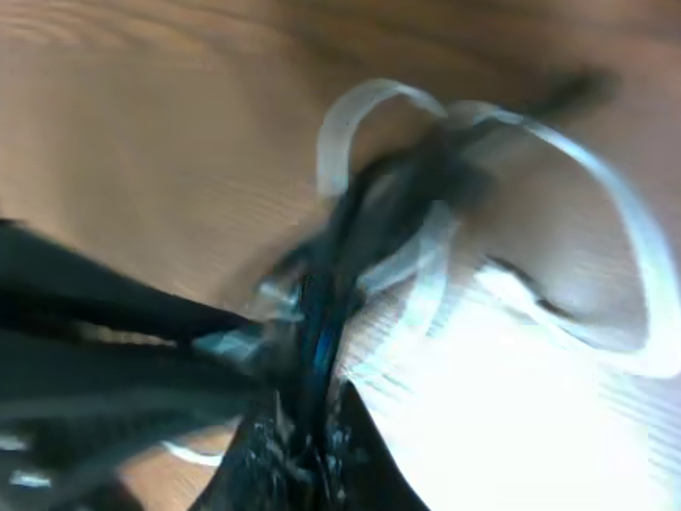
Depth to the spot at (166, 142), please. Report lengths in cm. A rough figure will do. approximately 35 centimeters
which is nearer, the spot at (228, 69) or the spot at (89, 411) the spot at (89, 411)
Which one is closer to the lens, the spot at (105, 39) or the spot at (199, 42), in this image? the spot at (199, 42)
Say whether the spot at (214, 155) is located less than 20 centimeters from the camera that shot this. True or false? false
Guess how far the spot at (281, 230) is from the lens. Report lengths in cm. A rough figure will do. approximately 30 centimeters
